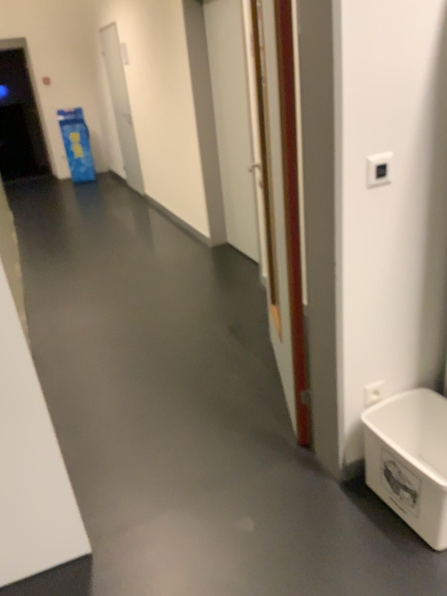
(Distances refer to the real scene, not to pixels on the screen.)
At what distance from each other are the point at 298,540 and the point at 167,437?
0.75 metres

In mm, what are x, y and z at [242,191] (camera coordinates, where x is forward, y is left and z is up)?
(3984, -155, 797)

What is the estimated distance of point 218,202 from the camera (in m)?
4.35

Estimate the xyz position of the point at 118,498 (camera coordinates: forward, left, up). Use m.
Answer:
(1.92, 0.40, -0.79)

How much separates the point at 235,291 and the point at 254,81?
1.86 meters

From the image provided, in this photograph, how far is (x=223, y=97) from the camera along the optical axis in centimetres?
381

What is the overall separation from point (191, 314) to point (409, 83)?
211 centimetres

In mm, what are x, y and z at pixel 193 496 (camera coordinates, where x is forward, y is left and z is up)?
(1895, 110, -770)

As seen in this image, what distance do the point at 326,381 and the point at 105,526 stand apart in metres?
0.95

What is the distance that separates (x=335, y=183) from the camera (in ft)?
4.71

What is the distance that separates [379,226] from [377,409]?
0.70 meters

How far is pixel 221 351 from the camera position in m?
2.83

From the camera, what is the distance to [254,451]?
82.0 inches

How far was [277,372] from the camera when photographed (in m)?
2.55

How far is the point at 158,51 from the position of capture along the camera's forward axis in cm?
455

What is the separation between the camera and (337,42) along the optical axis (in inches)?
51.7

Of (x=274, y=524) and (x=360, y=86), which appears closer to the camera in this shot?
(x=360, y=86)

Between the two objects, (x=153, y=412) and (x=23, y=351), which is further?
(x=153, y=412)

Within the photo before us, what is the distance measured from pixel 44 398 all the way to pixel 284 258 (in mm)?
1487

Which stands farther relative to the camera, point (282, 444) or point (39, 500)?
point (282, 444)

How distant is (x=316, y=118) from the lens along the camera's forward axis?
142 centimetres

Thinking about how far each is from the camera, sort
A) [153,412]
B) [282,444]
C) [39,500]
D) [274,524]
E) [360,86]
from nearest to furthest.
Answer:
[360,86] < [39,500] < [274,524] < [282,444] < [153,412]

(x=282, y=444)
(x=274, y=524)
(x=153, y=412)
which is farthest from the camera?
(x=153, y=412)
